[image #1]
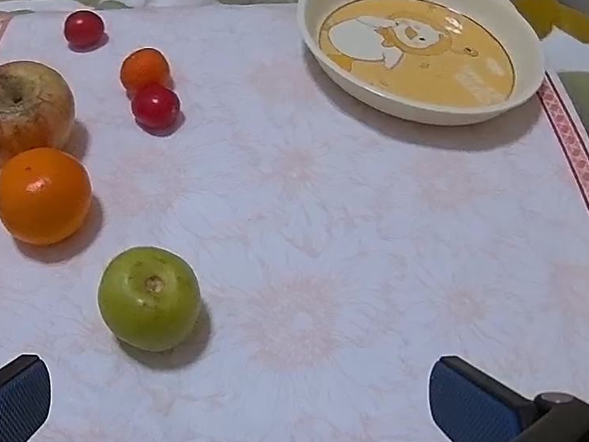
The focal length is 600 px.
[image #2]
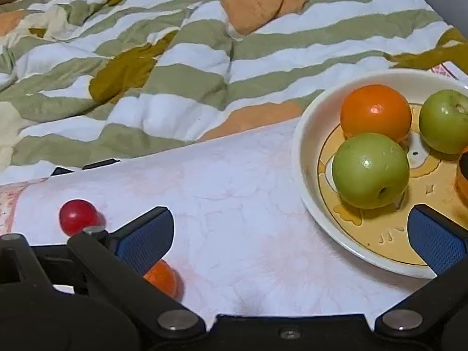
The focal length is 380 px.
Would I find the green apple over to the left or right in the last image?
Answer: Right
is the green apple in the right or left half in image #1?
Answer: Left
